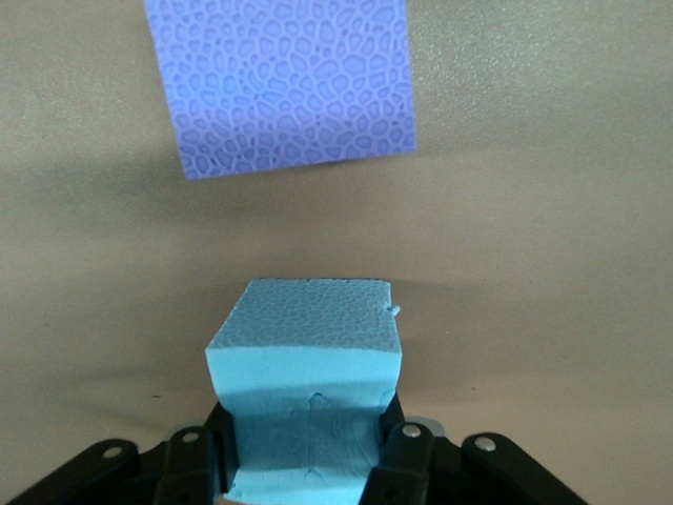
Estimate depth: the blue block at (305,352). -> The depth of the blue block at (305,352) is 11.6 cm.
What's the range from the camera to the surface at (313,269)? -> The surface at (313,269) is at a depth of 17.5 cm.
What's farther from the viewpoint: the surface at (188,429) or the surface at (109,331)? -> Measured from the camera, the farther of the surface at (188,429) and the surface at (109,331) is the surface at (109,331).
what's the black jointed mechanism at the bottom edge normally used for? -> grasping and holding objects
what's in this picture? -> A light blue foam-like block sits between black gripper fingers over a beige surface, with a purple-blue piece with a cell-like pattern at the top.
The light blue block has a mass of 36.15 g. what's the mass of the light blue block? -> 36.15 g
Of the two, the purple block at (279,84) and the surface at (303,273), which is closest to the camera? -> Weighing the purple block at (279,84) against the surface at (303,273) for camera distance, the nearer is the purple block at (279,84).
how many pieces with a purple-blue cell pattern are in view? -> There is one.
